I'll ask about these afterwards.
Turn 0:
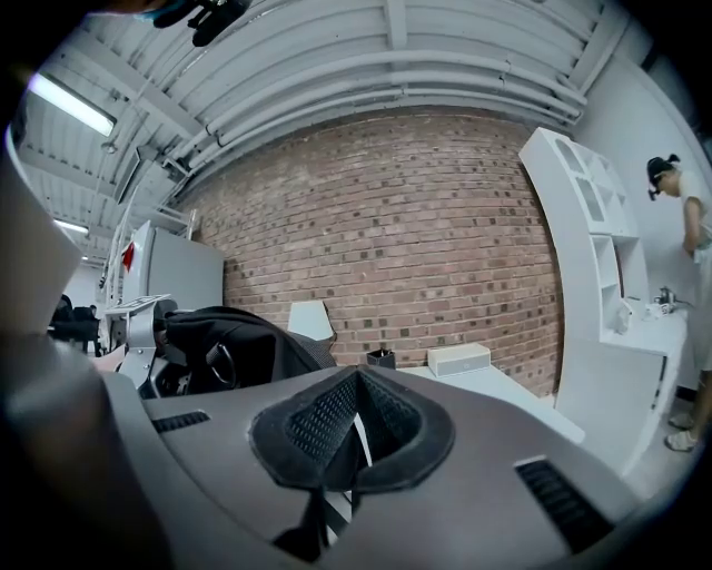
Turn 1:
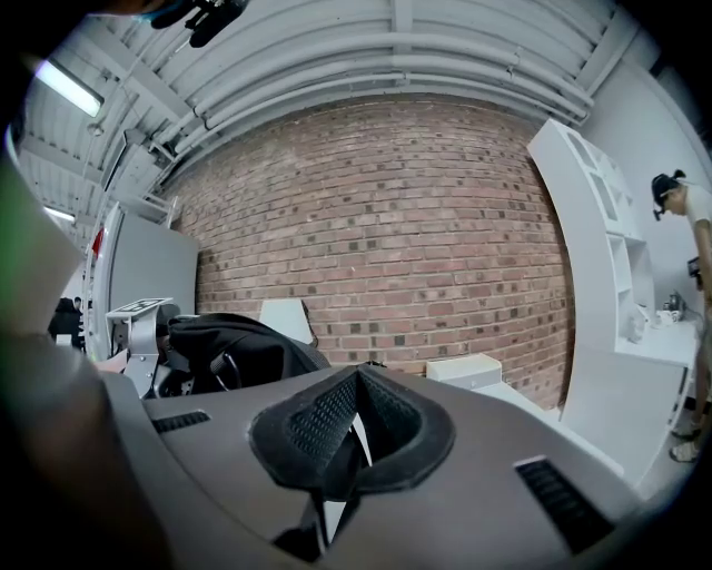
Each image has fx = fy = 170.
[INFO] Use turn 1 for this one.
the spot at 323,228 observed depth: 760 millimeters
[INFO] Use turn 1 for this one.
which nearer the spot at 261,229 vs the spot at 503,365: the spot at 503,365
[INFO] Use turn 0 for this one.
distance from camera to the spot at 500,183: 761 millimeters
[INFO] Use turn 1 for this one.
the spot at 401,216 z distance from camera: 713 millimeters
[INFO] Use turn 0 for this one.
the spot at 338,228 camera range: 917 millimeters
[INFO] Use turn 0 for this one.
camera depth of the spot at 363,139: 965 millimeters
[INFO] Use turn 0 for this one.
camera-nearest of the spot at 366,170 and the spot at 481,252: the spot at 481,252
